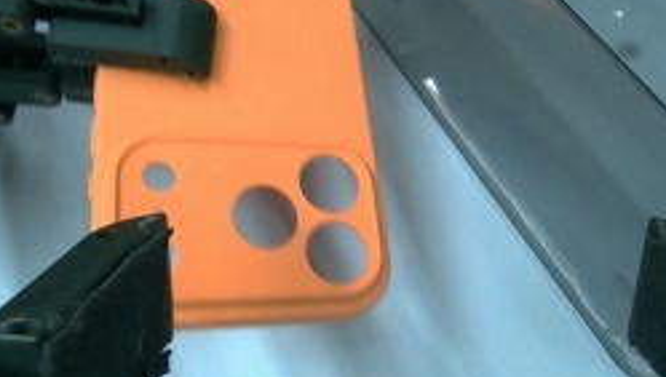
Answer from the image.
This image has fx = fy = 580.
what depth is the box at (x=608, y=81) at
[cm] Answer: approximately 22.2 cm
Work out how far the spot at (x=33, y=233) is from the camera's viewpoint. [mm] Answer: approximately 224 mm
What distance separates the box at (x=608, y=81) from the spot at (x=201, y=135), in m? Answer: approximately 0.159 m
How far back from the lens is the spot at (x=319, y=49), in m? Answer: approximately 0.170 m
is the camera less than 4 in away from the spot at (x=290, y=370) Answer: no
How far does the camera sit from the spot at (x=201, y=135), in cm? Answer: approximately 15.2 cm
